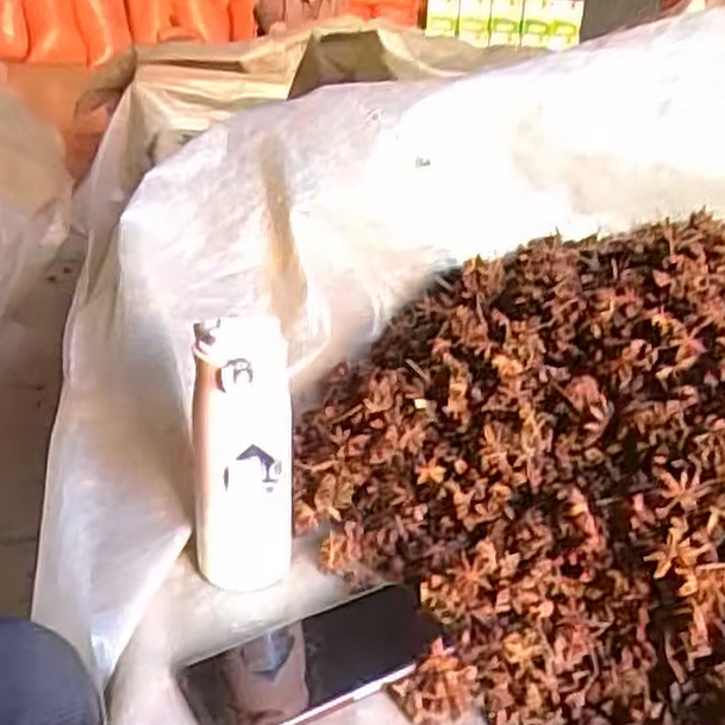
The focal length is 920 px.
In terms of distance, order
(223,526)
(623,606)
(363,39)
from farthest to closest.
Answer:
1. (363,39)
2. (223,526)
3. (623,606)

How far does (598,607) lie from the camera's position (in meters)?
0.60

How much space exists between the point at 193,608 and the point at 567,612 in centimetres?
25.8

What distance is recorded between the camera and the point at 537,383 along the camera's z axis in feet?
2.38

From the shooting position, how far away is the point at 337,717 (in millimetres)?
546

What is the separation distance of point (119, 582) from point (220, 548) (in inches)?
3.11

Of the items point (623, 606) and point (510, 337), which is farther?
point (510, 337)

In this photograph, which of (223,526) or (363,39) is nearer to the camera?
(223,526)

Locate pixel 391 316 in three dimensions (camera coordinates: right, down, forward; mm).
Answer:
(29, -48, 953)

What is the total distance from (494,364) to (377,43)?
0.55 metres

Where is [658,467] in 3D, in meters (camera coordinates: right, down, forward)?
(0.194, 0.069, 0.604)

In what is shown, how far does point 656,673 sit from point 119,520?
393 millimetres

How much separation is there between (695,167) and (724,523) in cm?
54.6

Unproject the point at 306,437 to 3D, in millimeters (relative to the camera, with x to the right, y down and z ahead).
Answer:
(-50, 67, 817)

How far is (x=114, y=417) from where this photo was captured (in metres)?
0.78

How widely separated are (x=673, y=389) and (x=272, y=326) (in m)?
0.29

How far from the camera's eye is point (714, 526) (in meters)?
0.56

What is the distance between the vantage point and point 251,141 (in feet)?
3.07

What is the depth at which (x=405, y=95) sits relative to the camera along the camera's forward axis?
3.060ft

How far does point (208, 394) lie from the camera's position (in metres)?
0.62

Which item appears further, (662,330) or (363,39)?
(363,39)

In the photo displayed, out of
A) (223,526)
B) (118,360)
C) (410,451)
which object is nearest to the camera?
(223,526)

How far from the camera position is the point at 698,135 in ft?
3.22
